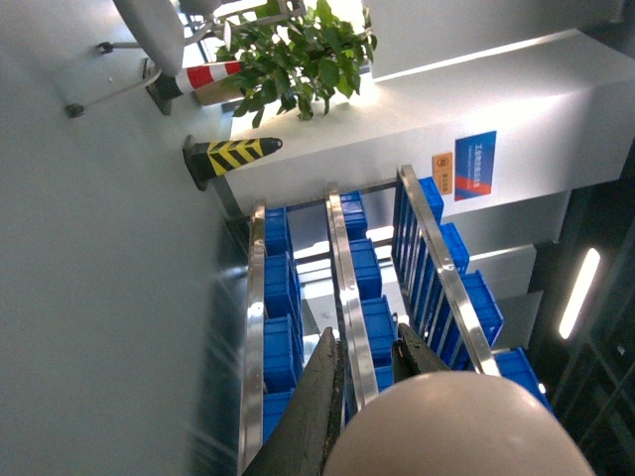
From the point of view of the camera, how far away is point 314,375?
0.274 ft

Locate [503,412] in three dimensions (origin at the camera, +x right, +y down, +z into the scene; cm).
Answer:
(3.1, 2.9, 7.0)

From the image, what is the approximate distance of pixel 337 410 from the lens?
83mm

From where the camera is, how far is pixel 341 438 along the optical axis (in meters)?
0.07

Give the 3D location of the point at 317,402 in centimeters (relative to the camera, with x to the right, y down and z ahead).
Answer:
(-0.2, 3.1, 8.0)

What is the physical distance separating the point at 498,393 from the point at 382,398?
2.1cm

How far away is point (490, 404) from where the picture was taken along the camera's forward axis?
71 mm

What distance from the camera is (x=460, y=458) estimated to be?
0.07m

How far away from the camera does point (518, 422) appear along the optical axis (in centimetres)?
6.8

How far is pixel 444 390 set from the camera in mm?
75

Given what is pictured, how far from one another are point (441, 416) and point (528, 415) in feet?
0.05

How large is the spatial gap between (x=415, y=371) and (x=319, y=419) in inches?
1.09

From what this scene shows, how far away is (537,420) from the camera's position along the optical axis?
6.9 cm

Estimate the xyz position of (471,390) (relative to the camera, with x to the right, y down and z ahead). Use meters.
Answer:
(0.027, 0.027, 0.074)

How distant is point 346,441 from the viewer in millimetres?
73
